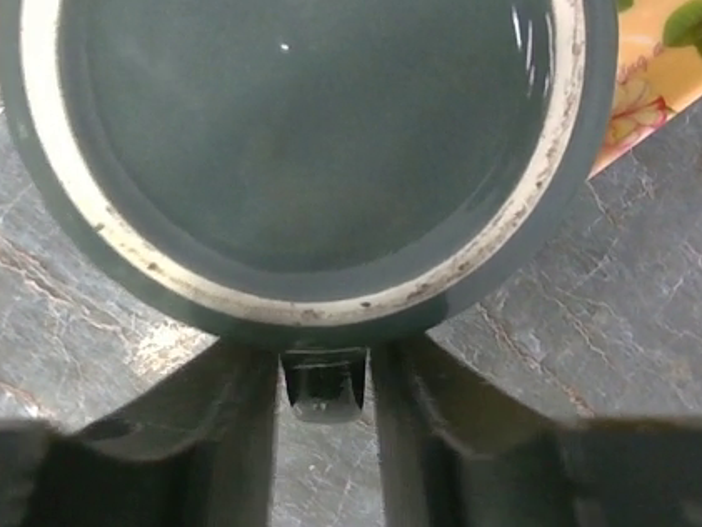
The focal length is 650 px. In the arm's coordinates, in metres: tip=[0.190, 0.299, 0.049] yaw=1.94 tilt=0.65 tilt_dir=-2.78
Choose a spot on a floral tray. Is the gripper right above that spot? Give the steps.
Floral tray: at (692, 25)
Where the gripper would land: (327, 305)
Gap right in the picture ≈ 0.095 m
Gap up in the picture ≈ 0.064 m
Picture right, in the arm's axes = (cos(yaw), sin(yaw)) = (cos(1.94), sin(1.94)) = (-0.361, 0.933)
Picture up, in the arm's axes = (-sin(yaw), cos(yaw)) = (-0.933, -0.361)
Move = gap right × picture right + gap up × picture up = 0.095 × (-0.361, 0.933) + 0.064 × (-0.933, -0.361) = (-0.094, 0.066) m
New position = tip + move = (0.190, 0.299) + (-0.094, 0.066) = (0.096, 0.365) m
Distance to move = √((-0.094)² + 0.066²) = 0.115 m
Lined up (within 0.02 m)? 0.115 ≥ 0.02, so no
